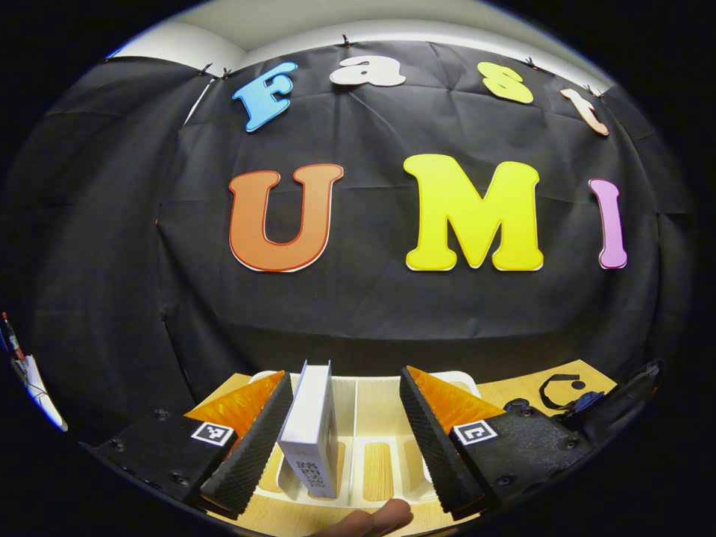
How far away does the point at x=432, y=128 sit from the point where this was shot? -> 46.2 cm.
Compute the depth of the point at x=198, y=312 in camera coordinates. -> 55.4 cm.
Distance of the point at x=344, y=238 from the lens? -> 50.8 cm.
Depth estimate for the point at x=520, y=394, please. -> 41.1 cm.
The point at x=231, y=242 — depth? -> 52.1 cm.
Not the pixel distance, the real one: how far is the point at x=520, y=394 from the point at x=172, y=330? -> 100.0 cm.
